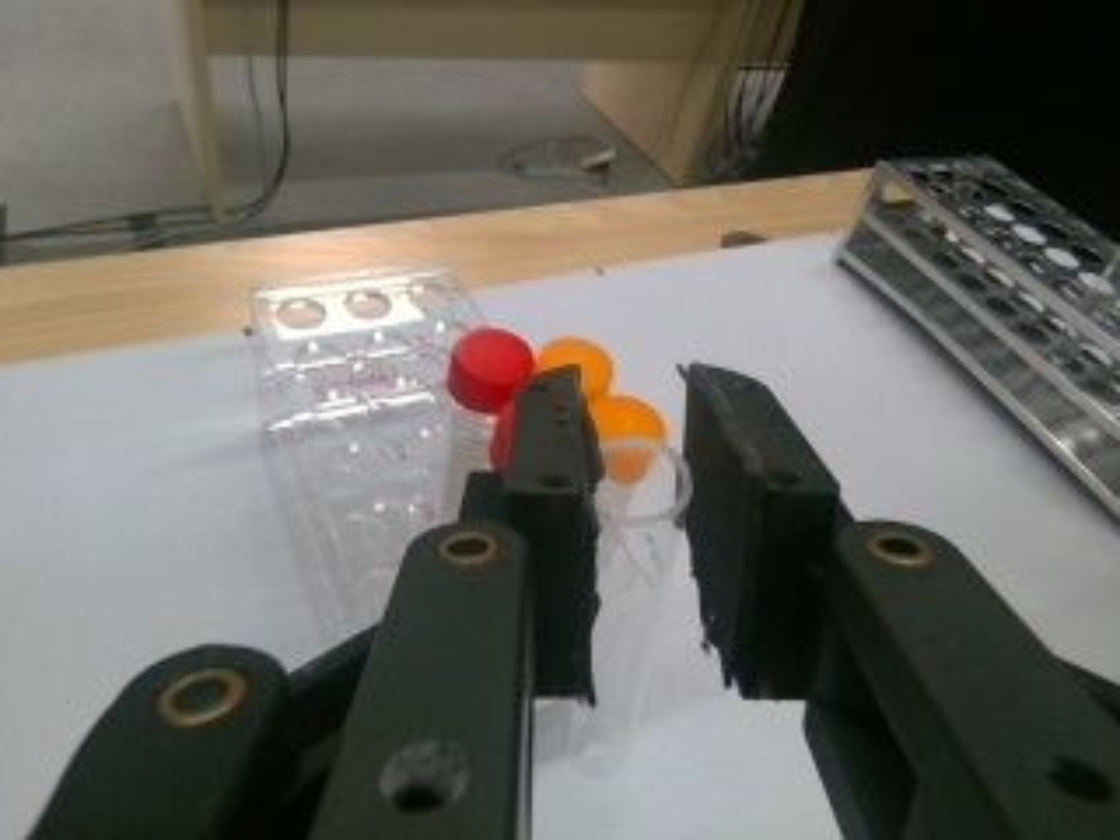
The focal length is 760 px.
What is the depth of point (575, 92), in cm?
234.1
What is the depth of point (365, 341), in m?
0.268
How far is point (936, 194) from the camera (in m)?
0.448
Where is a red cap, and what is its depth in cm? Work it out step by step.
Pixel: (491, 365)
Edges: (491, 330), (491, 411)
Size in pixels = 411 − 330 = 81 px
Actual size ≈ 2.0 cm
Depth = focal length × actual size / size in pixels = 760 × 2.0 / 81 = 18.8 cm
